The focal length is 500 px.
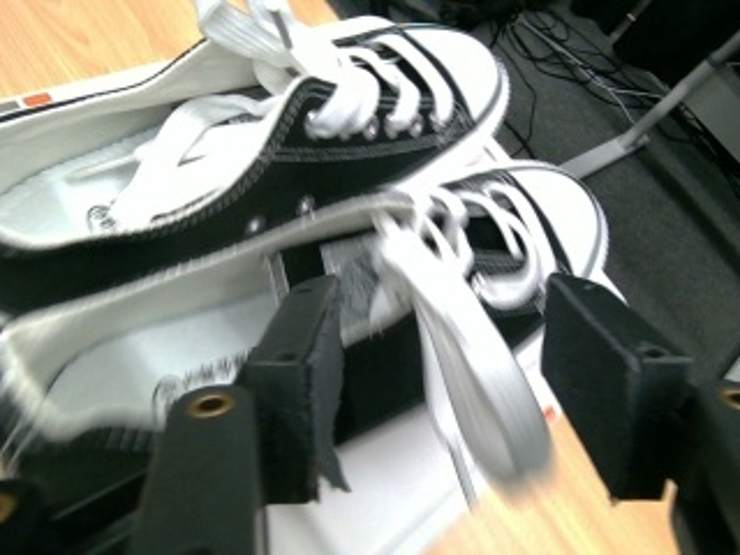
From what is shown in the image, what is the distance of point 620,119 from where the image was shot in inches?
71.20

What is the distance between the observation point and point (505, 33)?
1.83 m

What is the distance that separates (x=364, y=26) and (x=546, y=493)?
36.3 cm

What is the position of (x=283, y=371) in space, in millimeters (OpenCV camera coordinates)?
(-12, 14, 73)

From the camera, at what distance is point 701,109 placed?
1.34m

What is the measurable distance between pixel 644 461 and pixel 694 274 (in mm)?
1763

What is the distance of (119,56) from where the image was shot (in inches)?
17.72

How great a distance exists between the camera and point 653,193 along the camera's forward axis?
1.64 metres

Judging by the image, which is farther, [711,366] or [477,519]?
[711,366]

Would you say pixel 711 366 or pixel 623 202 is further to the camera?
pixel 623 202

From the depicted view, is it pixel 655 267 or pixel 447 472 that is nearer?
pixel 447 472

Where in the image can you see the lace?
(468, 348)

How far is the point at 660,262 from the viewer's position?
1.51 metres

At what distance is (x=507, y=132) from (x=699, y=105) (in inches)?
21.29

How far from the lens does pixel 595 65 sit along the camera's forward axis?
188.5 cm

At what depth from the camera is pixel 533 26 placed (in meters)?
1.90

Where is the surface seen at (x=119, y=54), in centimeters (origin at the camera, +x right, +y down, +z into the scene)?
(-21.9, -19.6, 45.1)

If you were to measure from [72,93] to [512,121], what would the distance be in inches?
57.17
